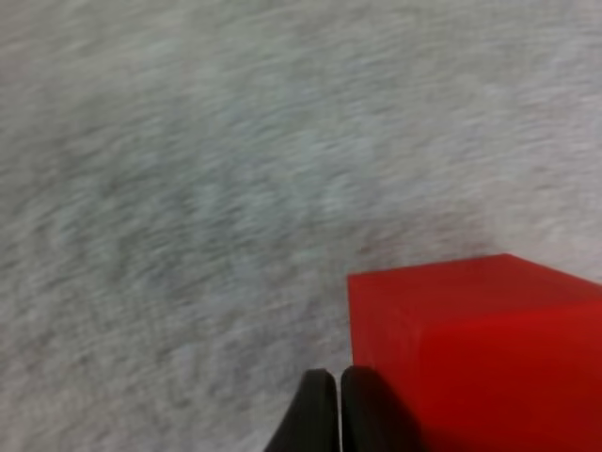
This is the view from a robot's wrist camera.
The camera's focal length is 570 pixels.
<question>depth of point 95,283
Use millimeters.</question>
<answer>115 millimeters</answer>
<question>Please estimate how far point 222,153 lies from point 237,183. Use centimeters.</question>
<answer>0.7 centimeters</answer>
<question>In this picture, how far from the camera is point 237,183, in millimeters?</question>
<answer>115 millimeters</answer>
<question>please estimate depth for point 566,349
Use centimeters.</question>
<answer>7.6 centimeters</answer>
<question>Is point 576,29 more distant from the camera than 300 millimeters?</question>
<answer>Nope</answer>
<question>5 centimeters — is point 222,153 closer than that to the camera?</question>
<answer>Nope</answer>
